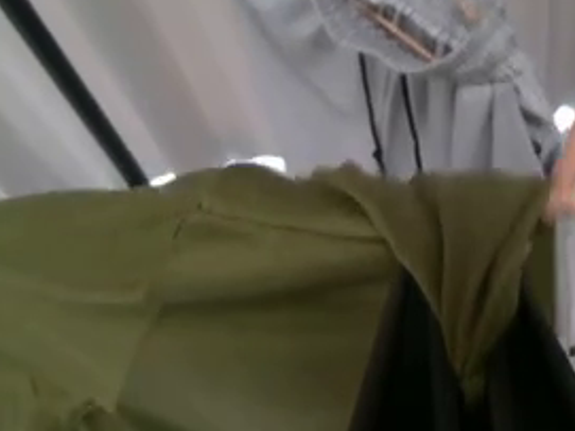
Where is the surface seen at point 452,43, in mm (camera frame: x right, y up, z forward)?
(118, 121, 488)

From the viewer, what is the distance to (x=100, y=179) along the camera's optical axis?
1.732 metres

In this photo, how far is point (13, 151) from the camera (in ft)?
5.400

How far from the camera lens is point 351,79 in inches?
25.65

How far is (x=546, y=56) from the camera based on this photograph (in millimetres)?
1413

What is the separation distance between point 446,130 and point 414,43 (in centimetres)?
7.4

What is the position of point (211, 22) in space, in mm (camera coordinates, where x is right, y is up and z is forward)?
(-139, 367, 1397)

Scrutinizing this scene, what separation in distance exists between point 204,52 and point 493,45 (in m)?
1.074

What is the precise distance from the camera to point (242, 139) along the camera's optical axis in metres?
1.657

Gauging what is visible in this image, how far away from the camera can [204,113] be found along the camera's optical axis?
159.9 cm

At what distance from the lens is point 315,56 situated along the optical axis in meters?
0.654

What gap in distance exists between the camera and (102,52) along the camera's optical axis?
1.383 metres

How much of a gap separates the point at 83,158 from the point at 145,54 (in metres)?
0.360

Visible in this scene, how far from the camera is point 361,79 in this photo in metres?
0.574

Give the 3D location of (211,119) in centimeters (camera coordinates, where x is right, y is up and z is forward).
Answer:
(-16.2, 20.9, 160.9)
